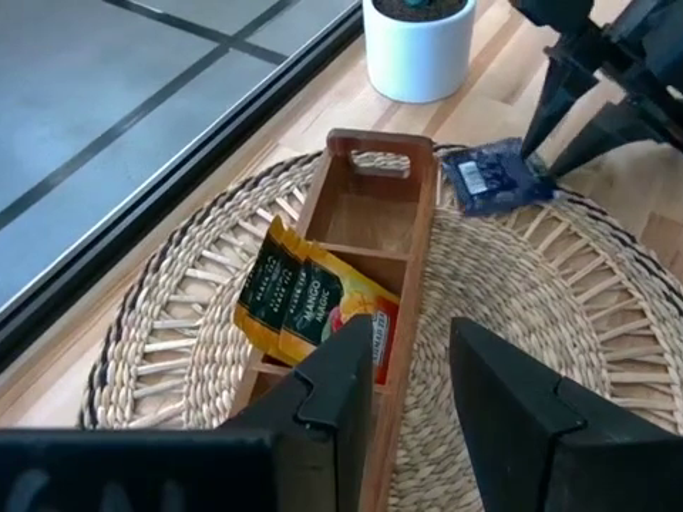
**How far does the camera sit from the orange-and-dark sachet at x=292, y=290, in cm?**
23.6 centimetres

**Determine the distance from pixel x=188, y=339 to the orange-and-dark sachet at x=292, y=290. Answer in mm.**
105 millimetres

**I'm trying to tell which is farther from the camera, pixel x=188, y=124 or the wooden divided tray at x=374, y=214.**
pixel x=188, y=124

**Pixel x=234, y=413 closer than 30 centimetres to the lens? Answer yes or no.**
yes

